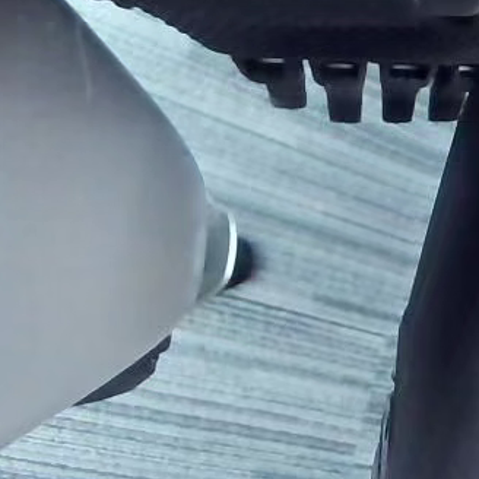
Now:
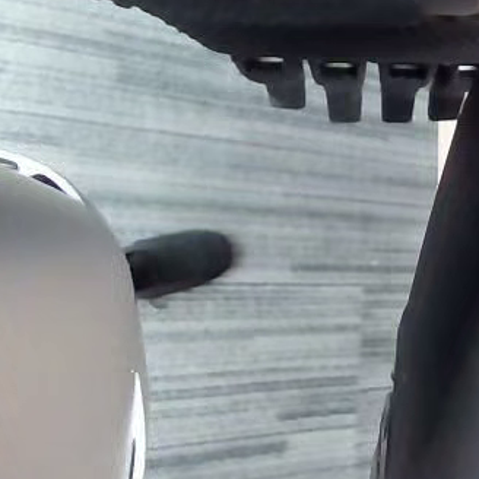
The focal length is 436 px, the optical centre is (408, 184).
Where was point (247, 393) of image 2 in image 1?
[226, 434]
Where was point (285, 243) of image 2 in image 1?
[312, 267]
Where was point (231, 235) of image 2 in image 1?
[257, 245]
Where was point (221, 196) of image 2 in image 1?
[258, 200]
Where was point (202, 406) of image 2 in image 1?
[172, 436]
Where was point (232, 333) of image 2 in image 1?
[229, 357]
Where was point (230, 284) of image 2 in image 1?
[242, 299]
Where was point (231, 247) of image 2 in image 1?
[254, 258]
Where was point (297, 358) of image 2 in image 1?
[292, 405]
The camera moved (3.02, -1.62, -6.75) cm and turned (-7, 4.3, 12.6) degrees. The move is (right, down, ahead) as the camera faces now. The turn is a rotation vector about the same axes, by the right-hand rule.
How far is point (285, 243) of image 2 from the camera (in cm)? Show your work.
In image 1: (312, 267)
Lens distortion: small
Corrected for the turn = (312, 267) rotated by (7, -4.3, -12.6) degrees = (294, 237)
Parallax in x = 294 - 285 = 9 px, too small to triangulate
Depth: about 58.5 cm
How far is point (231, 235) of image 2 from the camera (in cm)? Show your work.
In image 1: (257, 245)
Lens distortion: small
Corrected for the turn = (257, 245) rotated by (7, -4.3, -12.6) degrees = (234, 228)
Parallax in y = 228 - 235 = -7 px, too small to triangulate
Depth: about 56.0 cm
